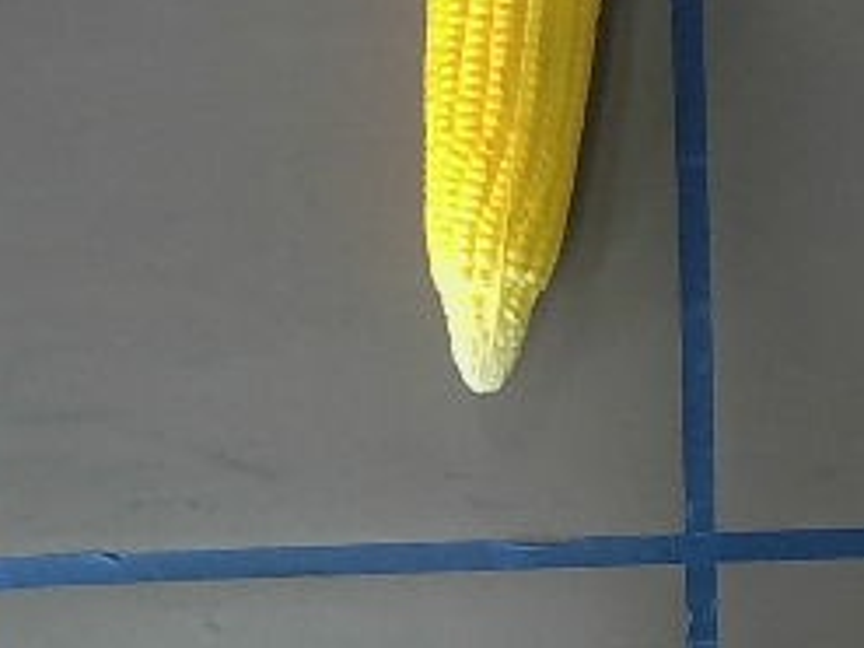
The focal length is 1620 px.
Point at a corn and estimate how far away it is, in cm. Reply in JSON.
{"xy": [522, 50], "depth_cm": 46.1}
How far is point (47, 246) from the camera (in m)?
0.512
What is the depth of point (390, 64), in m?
0.506
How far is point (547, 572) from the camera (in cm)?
51.8
